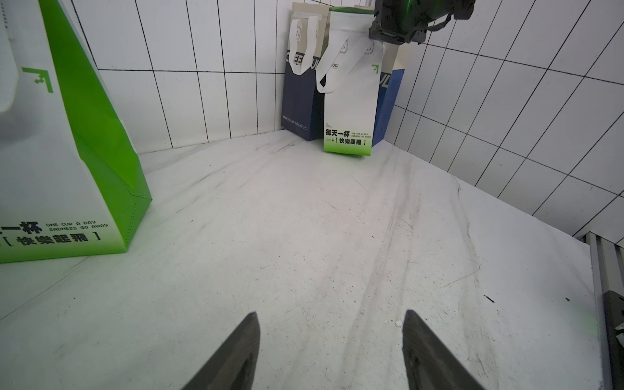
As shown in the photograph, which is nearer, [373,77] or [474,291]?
[474,291]

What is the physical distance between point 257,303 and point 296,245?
0.304 feet

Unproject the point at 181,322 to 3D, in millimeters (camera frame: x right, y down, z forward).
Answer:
(-140, 117, 215)

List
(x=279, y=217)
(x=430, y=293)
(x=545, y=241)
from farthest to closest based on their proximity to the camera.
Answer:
(x=545, y=241) → (x=279, y=217) → (x=430, y=293)

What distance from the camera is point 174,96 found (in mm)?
461

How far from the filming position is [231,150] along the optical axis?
0.497 metres

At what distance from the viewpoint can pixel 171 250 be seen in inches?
10.75

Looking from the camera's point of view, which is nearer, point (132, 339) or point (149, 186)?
point (132, 339)

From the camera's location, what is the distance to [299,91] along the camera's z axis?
1.855 ft

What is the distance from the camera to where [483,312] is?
282 mm

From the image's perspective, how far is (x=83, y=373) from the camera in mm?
176

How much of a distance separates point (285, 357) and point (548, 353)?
0.997 ft

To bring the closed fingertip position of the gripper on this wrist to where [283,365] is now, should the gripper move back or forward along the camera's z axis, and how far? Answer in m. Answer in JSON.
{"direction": "forward", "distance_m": 0.107}

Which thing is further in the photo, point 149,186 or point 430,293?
point 149,186

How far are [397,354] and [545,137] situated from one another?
0.559m

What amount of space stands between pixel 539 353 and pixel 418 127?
57.0 centimetres

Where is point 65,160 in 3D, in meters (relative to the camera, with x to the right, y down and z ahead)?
(-0.234, -0.030, 0.198)

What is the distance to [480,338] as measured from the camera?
0.255 m

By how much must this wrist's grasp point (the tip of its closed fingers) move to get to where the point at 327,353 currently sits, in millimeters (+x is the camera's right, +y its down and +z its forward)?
(4, 95, 121)

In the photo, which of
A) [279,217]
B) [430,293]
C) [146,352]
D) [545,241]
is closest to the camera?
[146,352]

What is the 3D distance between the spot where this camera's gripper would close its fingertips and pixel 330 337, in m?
0.160

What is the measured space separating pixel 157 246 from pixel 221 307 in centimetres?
12.1

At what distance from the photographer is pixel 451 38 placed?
1.838 feet

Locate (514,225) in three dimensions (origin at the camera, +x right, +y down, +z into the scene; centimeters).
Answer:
(39.5, 5.7, 45.2)

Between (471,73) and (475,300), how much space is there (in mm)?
522

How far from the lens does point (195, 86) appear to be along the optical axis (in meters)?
0.480

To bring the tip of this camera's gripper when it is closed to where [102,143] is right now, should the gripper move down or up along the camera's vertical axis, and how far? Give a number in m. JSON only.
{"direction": "up", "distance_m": 0.102}
